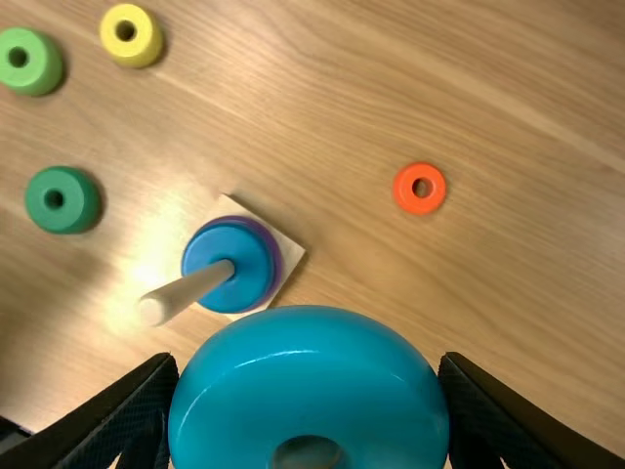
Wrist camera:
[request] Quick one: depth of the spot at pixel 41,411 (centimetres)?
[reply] Approximately 34.5 cm
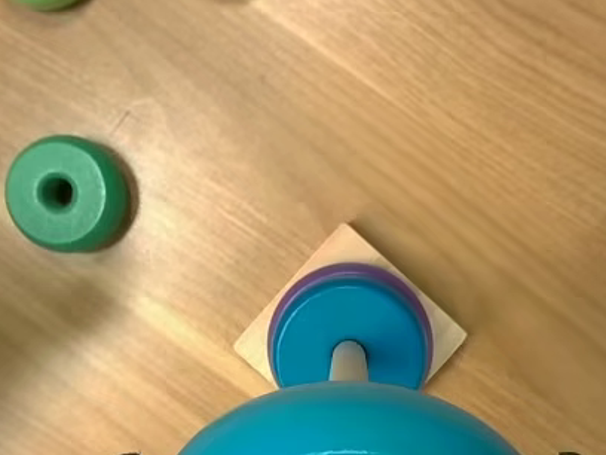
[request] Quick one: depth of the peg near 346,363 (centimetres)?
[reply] Approximately 20.4 cm
